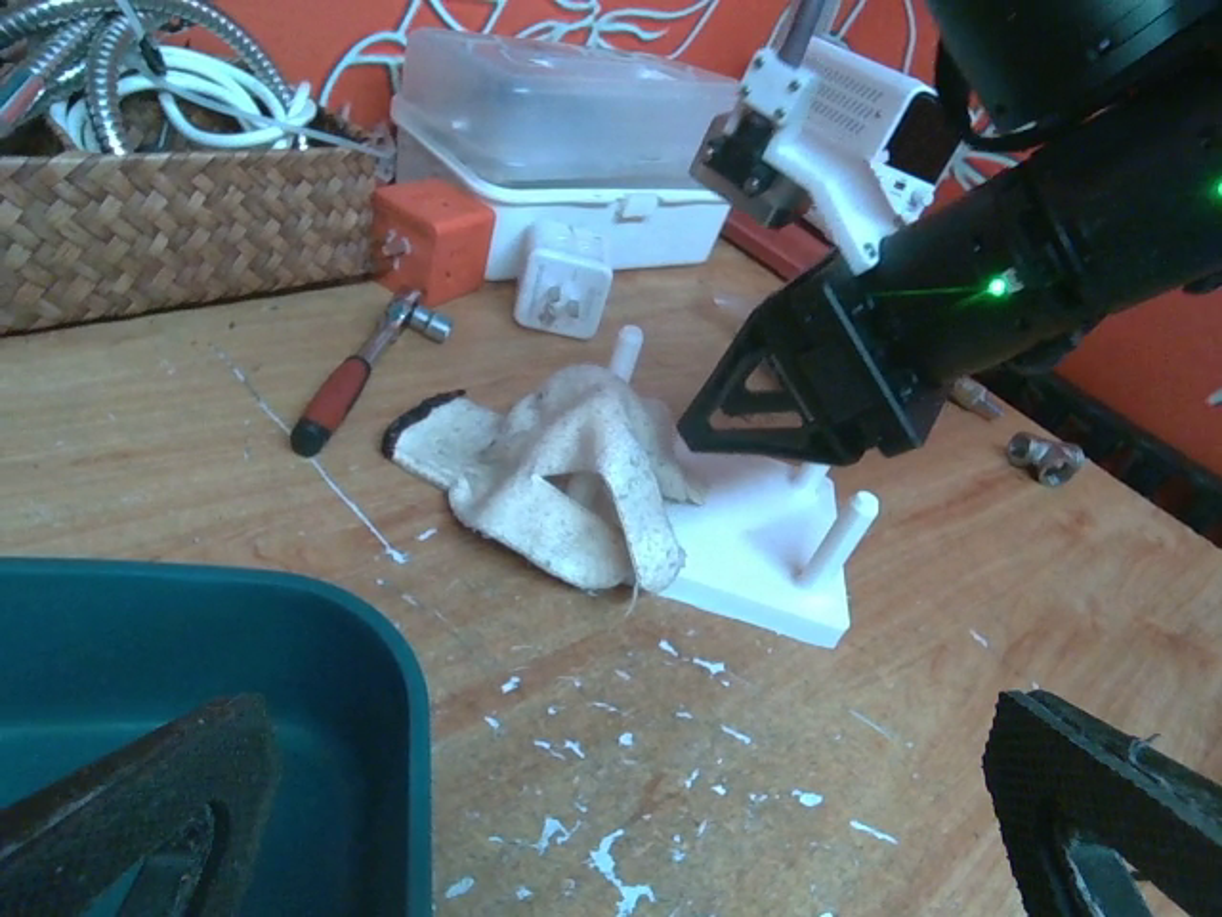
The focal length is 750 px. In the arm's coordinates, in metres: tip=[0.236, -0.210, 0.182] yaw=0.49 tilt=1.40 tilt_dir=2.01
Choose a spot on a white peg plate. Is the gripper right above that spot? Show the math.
White peg plate: at (764, 556)
Where the gripper would land: below the image
Offset right in the image ≈ 0.110 m
Offset up in the image ≈ 0.217 m
Image right, in the arm's axes = (cos(yaw), sin(yaw)) = (cos(0.49), sin(0.49)) = (0.882, 0.471)
Image up, in the arm's axes = (-sin(yaw), cos(yaw)) = (-0.471, 0.882)
Move = offset right × image right + offset up × image up = 0.110 × (0.882, 0.471) + 0.217 × (-0.471, 0.882) = (-0.005, 0.243) m
Goal = tip + move = (0.236, -0.210) + (-0.005, 0.243) = (0.231, 0.033) m
Distance to move = √((-0.005)² + 0.243²) = 0.243 m
Lined up (within 0.02 m)? 0.243 ≥ 0.02, so no
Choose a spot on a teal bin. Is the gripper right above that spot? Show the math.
Teal bin: at (231, 650)
Where the gripper would land: below the image
Offset right in the image ≈ -0.092 m
Offset up in the image ≈ 0.093 m
Image right, in the arm's axes = (cos(yaw), sin(yaw)) = (cos(0.49), sin(0.49)) = (0.882, 0.471)
Image up, in the arm's axes = (-sin(yaw), cos(yaw)) = (-0.471, 0.882)
Move = offset right × image right + offset up × image up = -0.092 × (0.882, 0.471) + 0.093 × (-0.471, 0.882) = (-0.125, 0.039) m
Goal = tip + move = (0.236, -0.210) + (-0.125, 0.039) = (0.111, -0.171) m
Distance to move = √((-0.125)² + 0.039²) = 0.131 m
Lined up (within 0.02 m)? 0.131 ≥ 0.02, so no
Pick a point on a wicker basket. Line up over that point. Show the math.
Wicker basket: at (170, 232)
Where the gripper would land: below the image
Offset right in the image ≈ -0.212 m
Offset up in the image ≈ 0.312 m
Image right, in the arm's axes = (cos(yaw), sin(yaw)) = (cos(0.49), sin(0.49)) = (0.882, 0.471)
Image up, in the arm's axes = (-sin(yaw), cos(yaw)) = (-0.471, 0.882)
Move = offset right × image right + offset up × image up = -0.212 × (0.882, 0.471) + 0.312 × (-0.471, 0.882) = (-0.334, 0.175) m
Goal = tip + move = (0.236, -0.210) + (-0.334, 0.175) = (-0.098, -0.035) m
Distance to move = √((-0.334)² + 0.175²) = 0.377 m
Lined up already (within 0.02 m)? 0.377 ≥ 0.02, so no
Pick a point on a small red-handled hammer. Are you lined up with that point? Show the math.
Small red-handled hammer: at (354, 383)
Where the gripper would land: below the image
Offset right in the image ≈ -0.107 m
Offset up in the image ≈ 0.273 m
Image right, in the arm's axes = (cos(yaw), sin(yaw)) = (cos(0.49), sin(0.49)) = (0.882, 0.471)
Image up, in the arm's axes = (-sin(yaw), cos(yaw)) = (-0.471, 0.882)
Move = offset right × image right + offset up × image up = -0.107 × (0.882, 0.471) + 0.273 × (-0.471, 0.882) = (-0.223, 0.190) m
Goal = tip + move = (0.236, -0.210) + (-0.223, 0.190) = (0.013, -0.020) m
Distance to move = √((-0.223)² + 0.190²) = 0.293 m
Lined up (within 0.02 m)? 0.293 ≥ 0.02, so no
